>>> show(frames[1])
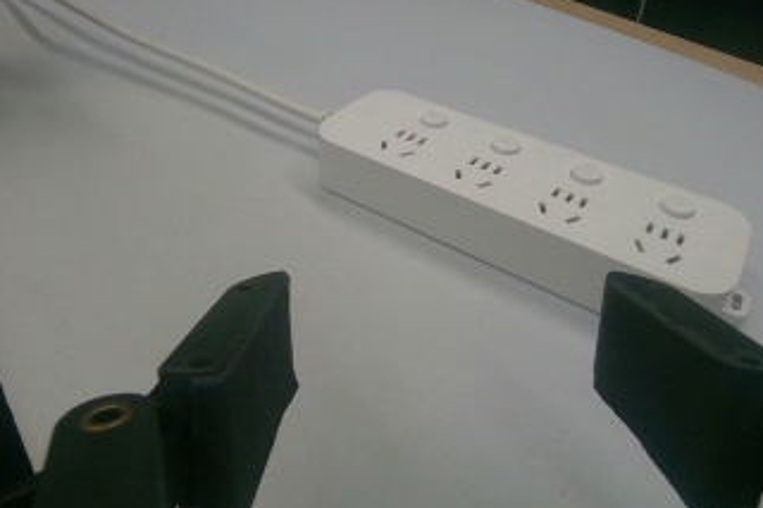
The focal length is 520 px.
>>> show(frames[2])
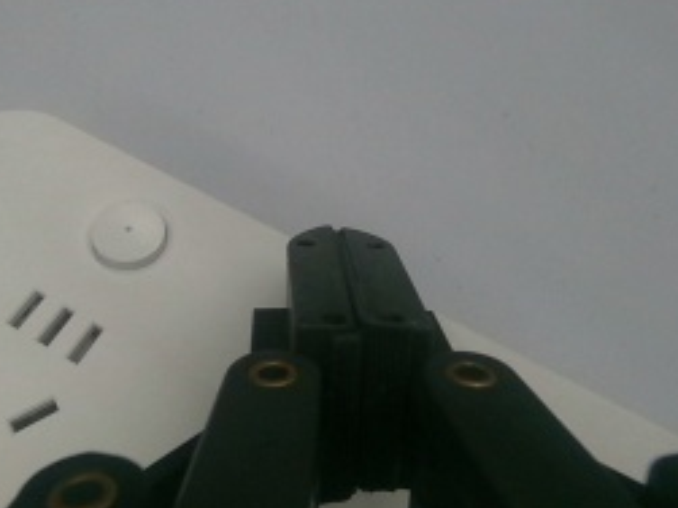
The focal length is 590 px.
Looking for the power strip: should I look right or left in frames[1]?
right
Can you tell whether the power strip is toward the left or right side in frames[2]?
left
